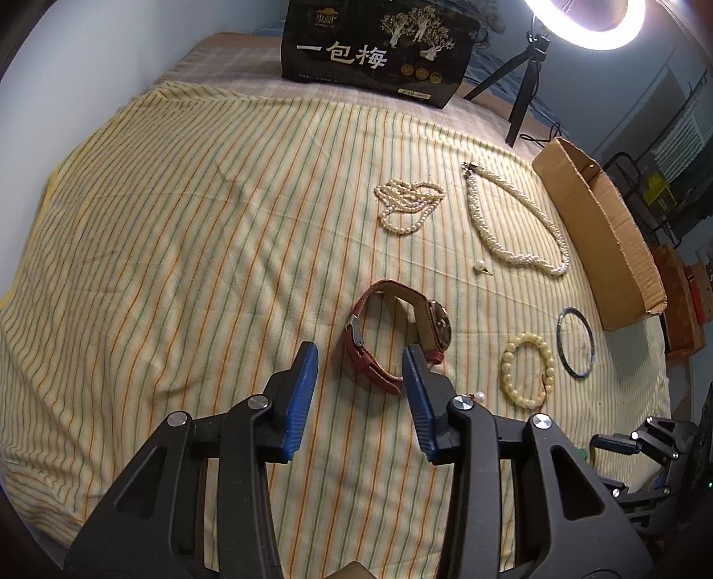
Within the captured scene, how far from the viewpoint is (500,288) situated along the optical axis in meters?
0.197

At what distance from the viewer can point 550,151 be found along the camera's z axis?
268 millimetres

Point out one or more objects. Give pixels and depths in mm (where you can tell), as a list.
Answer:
- red-strapped watch (397, 332): 163 mm
- thin pearl strand (408, 203)
- ring light tripod (526, 89)
- black printed box (379, 49): 246 mm

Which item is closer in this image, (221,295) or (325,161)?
(221,295)

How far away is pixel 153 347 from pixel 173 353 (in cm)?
1.4

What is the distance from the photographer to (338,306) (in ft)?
0.527

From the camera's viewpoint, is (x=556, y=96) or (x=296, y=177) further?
(x=556, y=96)

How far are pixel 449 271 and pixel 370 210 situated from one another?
0.073 metres

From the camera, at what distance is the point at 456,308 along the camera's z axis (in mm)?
180

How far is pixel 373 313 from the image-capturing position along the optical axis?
165mm

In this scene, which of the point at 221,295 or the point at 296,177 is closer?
the point at 221,295

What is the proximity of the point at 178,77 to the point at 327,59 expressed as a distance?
8.33 inches

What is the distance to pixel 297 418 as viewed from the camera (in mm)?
77

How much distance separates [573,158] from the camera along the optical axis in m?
0.293

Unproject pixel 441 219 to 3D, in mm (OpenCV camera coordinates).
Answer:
(68, -51, 213)

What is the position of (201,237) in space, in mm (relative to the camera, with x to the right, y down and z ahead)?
(-100, -29, 156)

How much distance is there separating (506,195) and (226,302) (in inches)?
11.15

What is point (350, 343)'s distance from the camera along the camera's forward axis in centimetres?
14.3
